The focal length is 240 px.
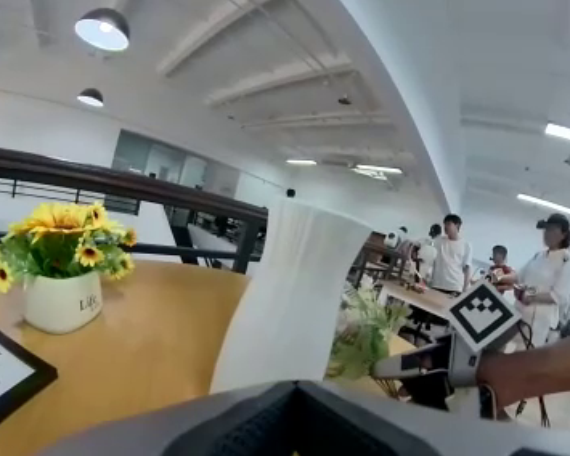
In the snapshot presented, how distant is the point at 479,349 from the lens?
0.187 meters

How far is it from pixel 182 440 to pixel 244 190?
21.419ft

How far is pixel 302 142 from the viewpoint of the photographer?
600.6cm

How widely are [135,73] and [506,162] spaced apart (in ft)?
23.942

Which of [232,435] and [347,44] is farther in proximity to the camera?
[347,44]

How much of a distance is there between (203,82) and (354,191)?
415.2 cm

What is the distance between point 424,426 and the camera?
0.176 feet

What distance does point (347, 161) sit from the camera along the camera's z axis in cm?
550.6

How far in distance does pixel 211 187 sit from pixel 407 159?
4.805 m

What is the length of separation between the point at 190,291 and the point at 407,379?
1.506 feet

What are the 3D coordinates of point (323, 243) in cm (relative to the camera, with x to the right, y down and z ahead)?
(2.1, 0.8, 13.3)

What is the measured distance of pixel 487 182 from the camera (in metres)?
4.353

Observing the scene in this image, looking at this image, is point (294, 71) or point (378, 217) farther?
point (378, 217)

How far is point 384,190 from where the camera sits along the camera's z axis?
18.102ft

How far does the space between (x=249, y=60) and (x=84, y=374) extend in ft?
15.327

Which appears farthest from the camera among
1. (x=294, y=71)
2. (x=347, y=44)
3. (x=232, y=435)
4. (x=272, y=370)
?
(x=294, y=71)

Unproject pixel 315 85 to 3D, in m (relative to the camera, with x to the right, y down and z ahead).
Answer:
(0.494, -2.401, 3.864)

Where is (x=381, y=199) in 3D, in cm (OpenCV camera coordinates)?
(224.2, -69.7, 549.0)

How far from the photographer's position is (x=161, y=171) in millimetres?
5572

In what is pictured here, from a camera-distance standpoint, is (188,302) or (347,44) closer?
(188,302)

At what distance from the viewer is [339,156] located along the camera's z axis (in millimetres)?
5579

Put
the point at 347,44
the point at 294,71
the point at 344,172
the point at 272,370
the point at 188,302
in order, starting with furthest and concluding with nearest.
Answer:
the point at 344,172, the point at 294,71, the point at 347,44, the point at 188,302, the point at 272,370

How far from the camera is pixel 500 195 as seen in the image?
436.1 centimetres
